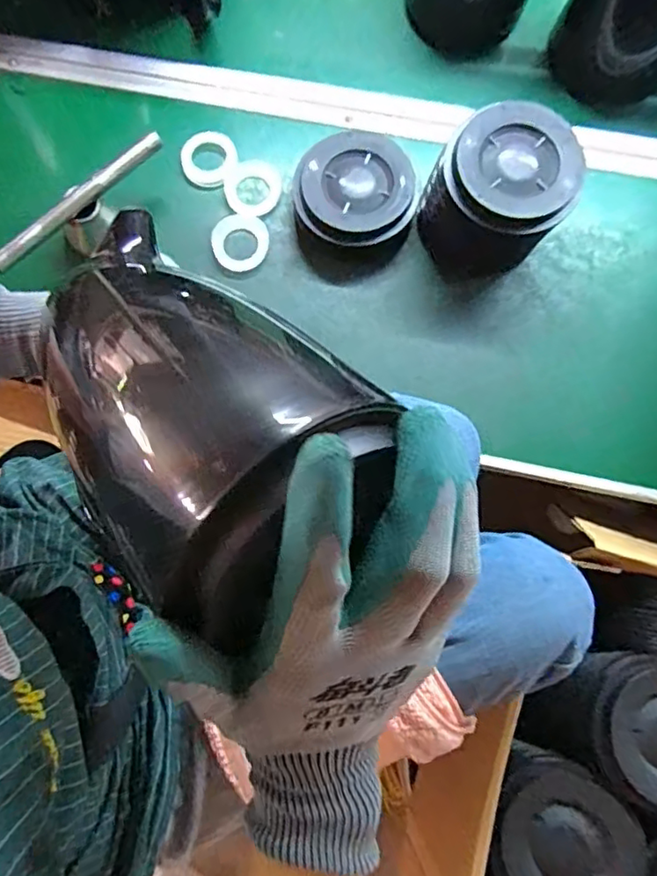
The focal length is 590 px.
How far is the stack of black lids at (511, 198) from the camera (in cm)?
56.8
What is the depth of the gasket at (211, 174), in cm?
63.4
